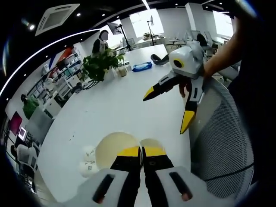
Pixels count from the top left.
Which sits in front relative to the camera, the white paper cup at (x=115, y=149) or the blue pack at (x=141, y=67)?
The white paper cup.
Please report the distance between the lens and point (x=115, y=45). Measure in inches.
164.1 inches.
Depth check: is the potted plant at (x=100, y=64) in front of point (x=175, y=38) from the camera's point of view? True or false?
True.
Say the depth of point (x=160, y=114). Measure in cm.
37.3 centimeters.
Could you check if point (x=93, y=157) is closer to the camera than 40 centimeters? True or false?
True.
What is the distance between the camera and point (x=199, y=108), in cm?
29.8 centimeters.
